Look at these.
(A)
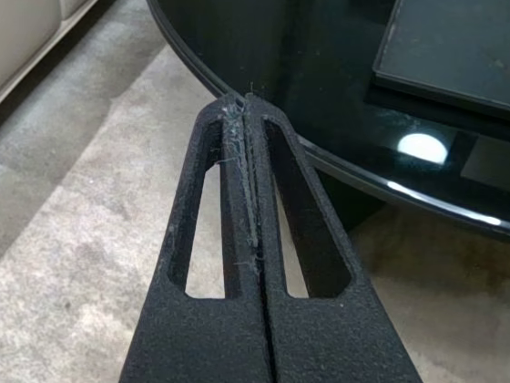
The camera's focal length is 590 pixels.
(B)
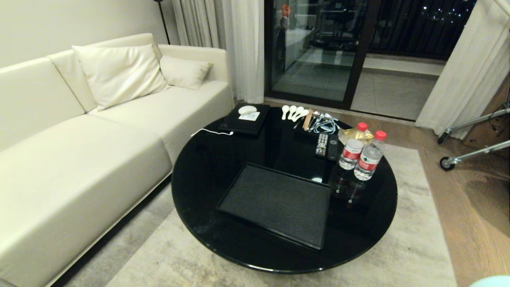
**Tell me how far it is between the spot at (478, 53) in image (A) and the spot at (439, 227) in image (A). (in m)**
0.48 m

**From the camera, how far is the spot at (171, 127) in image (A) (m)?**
1.13 m

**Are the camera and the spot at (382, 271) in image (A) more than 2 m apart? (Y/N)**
N

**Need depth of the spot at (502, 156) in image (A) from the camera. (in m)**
0.51 m

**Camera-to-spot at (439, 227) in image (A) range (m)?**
1.02 m

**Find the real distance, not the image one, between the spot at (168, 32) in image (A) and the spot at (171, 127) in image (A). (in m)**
0.54 m

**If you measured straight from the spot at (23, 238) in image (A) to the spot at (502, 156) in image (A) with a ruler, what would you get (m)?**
0.72 m

